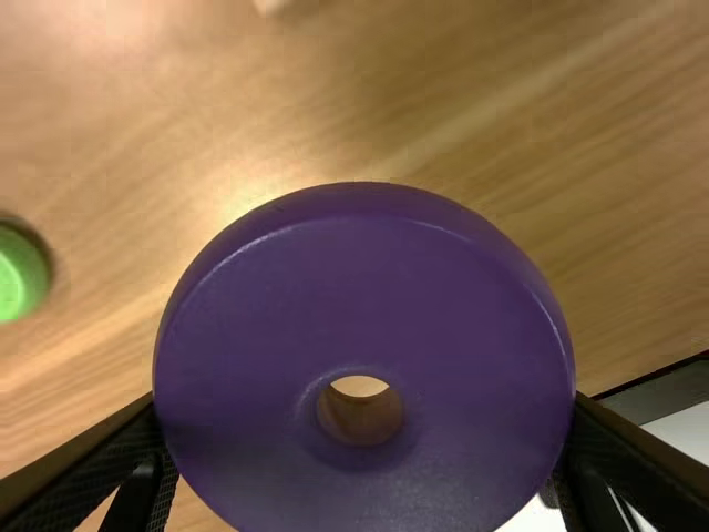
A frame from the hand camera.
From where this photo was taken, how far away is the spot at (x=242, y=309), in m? 0.071 m
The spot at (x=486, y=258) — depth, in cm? 6.8 cm
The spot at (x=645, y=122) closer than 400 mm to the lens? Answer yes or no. Yes
